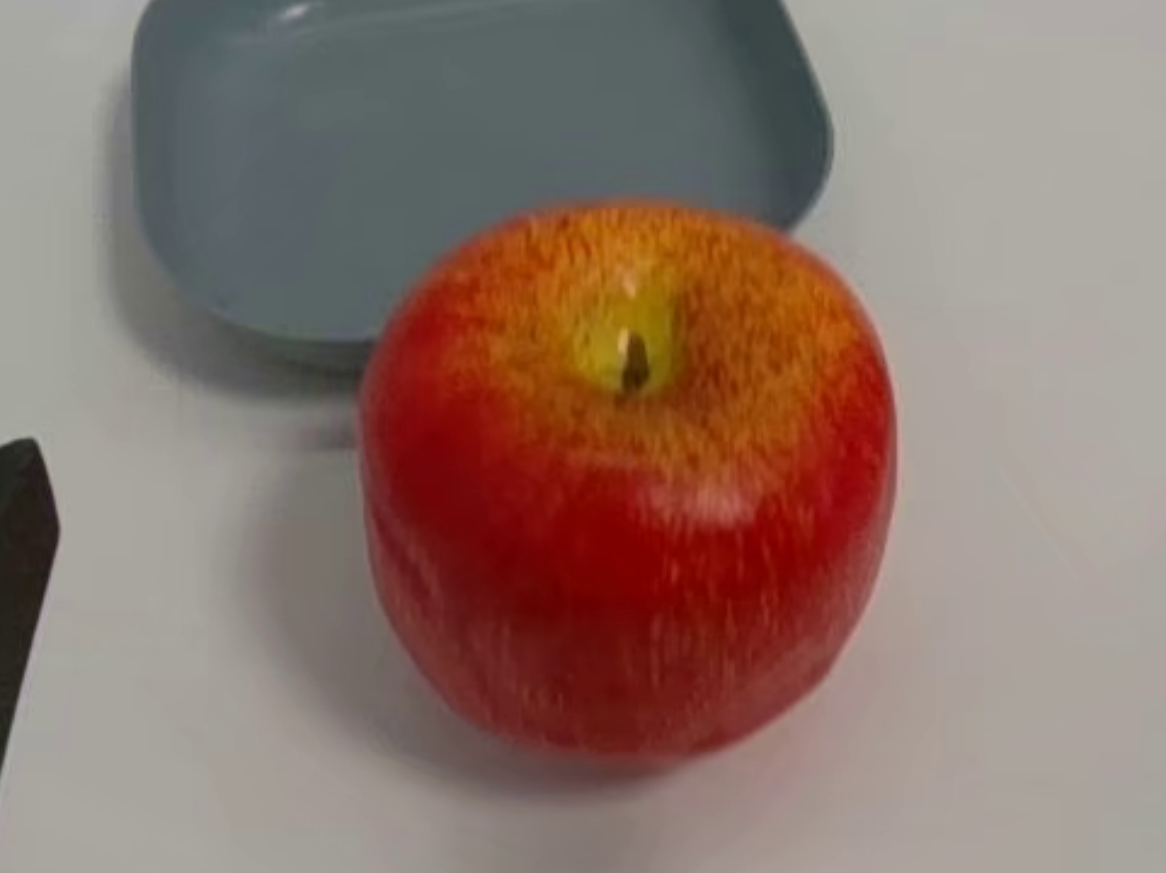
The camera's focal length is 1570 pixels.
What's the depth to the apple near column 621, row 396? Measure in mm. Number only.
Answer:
204
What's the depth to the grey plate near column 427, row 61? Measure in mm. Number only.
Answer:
349
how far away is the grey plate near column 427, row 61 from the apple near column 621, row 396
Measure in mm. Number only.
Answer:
174
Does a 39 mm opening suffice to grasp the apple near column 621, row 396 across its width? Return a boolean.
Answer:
false
